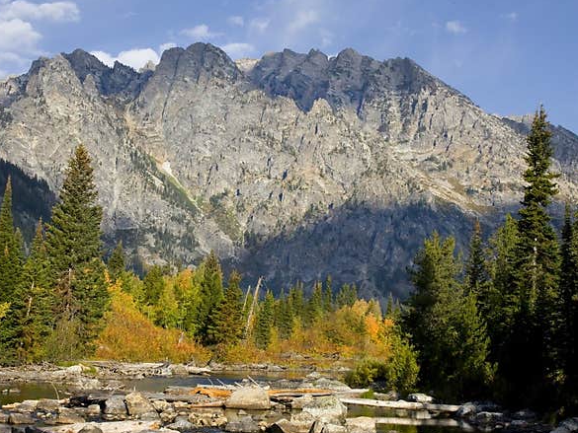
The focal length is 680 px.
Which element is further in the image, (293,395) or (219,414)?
(293,395)

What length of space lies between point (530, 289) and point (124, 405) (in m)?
33.4

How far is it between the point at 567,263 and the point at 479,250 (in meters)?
30.8

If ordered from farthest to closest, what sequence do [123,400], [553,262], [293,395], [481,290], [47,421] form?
[481,290] → [553,262] → [293,395] → [123,400] → [47,421]

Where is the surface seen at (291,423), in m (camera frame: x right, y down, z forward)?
(0.14, 9.85, 31.53)

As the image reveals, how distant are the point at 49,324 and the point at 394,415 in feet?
131

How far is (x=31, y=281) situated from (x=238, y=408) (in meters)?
33.2

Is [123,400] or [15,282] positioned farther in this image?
[15,282]

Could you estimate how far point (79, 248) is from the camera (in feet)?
228

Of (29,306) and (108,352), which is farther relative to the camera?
(108,352)

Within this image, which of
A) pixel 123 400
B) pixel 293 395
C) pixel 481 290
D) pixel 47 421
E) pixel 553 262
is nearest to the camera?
pixel 47 421

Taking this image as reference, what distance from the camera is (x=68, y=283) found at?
6890 cm

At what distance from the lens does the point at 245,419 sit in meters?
33.5

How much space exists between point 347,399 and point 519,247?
66.2ft

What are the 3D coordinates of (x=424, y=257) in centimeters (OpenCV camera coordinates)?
(1173, 363, 5855)

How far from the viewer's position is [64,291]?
2691 inches

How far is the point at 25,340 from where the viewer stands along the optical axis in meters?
63.4

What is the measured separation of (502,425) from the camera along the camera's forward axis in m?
37.9

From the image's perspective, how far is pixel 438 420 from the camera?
129 ft

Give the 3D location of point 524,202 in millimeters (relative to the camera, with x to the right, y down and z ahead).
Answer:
(19880, -1131, 57491)

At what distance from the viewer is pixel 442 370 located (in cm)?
5222

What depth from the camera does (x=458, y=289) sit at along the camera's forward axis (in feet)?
194

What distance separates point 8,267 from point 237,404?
4135 cm
